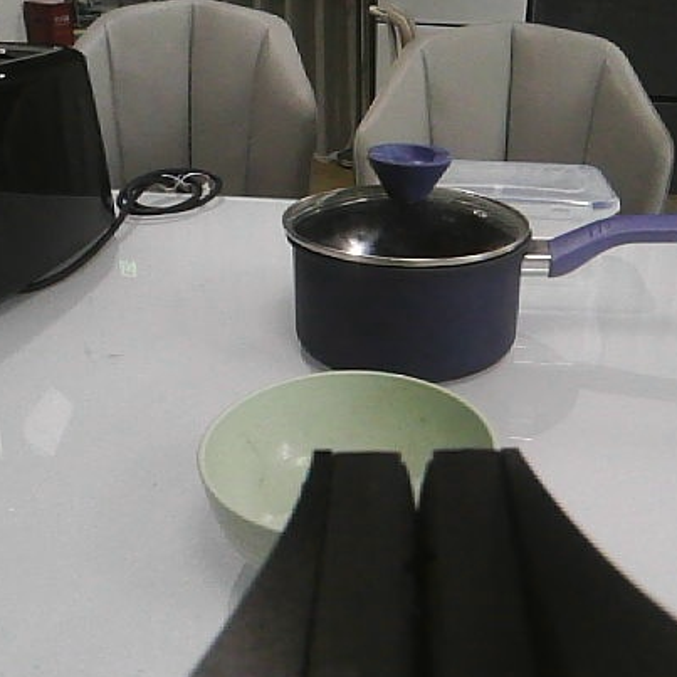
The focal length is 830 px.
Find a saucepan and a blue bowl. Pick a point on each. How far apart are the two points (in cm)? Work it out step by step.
Saucepan: pixel (404, 279), depth ≈ 50.9 cm
Blue bowl: pixel (409, 170), depth ≈ 54.4 cm
Gap across the image ≈ 7.2 cm
Depth gap = 54.4 - 50.9 = 3.5 cm
Straight-line distance = sqrt(gap across the image^2 + depth gap^2) = sqrt(7.2^2 + 3.5^2) = 8.0 cm
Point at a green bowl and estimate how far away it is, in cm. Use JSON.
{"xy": [256, 451], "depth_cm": 42.5}
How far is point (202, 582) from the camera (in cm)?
37.7
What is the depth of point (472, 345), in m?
0.548
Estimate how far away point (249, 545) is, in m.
0.340
